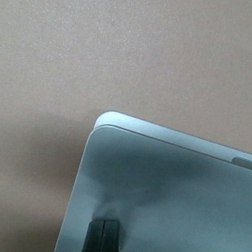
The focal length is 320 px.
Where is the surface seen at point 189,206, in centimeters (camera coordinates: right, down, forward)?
(3.7, 4.8, 19.1)

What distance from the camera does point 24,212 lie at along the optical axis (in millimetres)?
195

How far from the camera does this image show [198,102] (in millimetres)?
192

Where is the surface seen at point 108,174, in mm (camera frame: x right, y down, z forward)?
(-10, 28, 188)

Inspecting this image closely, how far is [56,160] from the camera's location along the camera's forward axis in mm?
193

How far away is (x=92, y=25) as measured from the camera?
186 millimetres

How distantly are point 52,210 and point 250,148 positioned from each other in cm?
12.7

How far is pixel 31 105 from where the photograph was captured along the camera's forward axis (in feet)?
0.622

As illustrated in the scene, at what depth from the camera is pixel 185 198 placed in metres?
0.191

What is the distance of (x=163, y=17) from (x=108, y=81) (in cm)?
5.0

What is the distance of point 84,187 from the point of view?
18.9cm

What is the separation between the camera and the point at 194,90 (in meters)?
0.191

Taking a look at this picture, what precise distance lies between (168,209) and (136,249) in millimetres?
31

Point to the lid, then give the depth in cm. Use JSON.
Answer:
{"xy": [228, 224], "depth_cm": 19.3}

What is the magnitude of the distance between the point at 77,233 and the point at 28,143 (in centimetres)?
6.1
